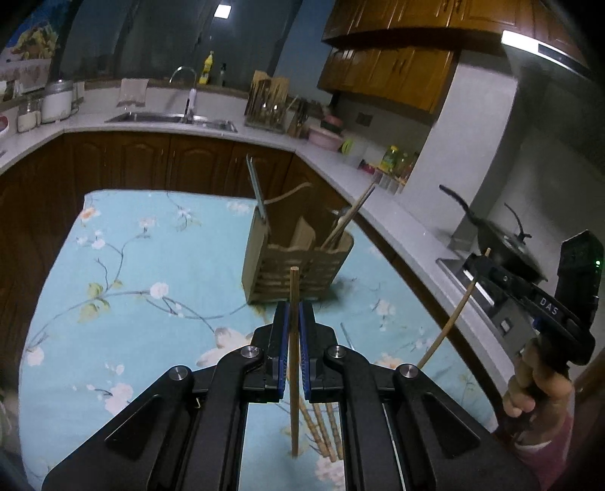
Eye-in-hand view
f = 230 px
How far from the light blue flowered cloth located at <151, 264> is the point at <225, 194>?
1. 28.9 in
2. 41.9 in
2

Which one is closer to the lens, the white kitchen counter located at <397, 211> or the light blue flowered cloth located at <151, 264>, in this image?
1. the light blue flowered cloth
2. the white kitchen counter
1

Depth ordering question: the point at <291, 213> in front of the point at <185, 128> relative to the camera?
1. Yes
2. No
1

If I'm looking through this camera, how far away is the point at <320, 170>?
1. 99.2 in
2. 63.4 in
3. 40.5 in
3

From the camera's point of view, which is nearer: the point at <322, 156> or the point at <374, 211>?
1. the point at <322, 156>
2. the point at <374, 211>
2

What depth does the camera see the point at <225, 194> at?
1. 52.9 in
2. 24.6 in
1

